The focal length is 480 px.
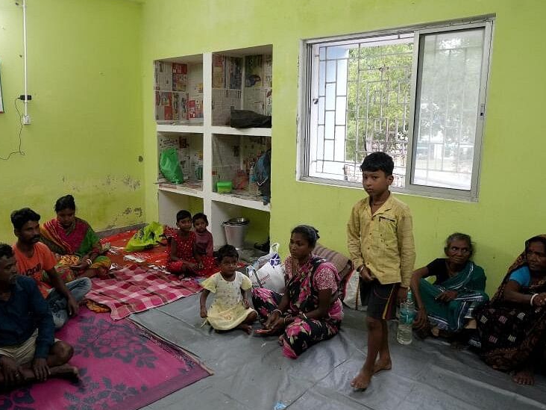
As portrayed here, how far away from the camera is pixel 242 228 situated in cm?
528

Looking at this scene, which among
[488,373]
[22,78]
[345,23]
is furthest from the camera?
[22,78]

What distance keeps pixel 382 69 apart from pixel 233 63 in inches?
73.1

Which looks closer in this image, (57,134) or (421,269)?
(421,269)

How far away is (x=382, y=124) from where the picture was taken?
3.97 meters

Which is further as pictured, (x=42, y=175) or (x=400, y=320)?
(x=42, y=175)

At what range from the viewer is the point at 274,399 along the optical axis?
2.55m

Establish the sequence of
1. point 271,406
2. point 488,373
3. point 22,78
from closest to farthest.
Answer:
point 271,406 → point 488,373 → point 22,78

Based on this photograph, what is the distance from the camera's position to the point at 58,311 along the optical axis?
10.8ft

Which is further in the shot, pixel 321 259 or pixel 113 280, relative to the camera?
pixel 113 280

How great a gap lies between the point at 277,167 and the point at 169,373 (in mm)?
2300

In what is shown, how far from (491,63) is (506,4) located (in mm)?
355

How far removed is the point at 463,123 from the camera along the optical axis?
350 centimetres

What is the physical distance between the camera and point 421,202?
11.9 ft

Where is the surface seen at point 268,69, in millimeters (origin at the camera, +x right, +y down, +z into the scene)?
(-62, -1434, 5125)

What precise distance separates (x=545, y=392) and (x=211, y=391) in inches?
72.1

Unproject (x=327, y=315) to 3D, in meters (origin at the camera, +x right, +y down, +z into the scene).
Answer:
(0.36, 0.74, 3.24)

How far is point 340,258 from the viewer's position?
4.05m

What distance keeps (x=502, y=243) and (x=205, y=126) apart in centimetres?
309

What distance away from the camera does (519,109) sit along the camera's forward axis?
317cm

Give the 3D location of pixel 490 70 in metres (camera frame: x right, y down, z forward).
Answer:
(1.41, -0.88, 3.27)

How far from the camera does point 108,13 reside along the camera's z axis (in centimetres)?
537

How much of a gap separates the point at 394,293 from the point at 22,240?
2.38 meters
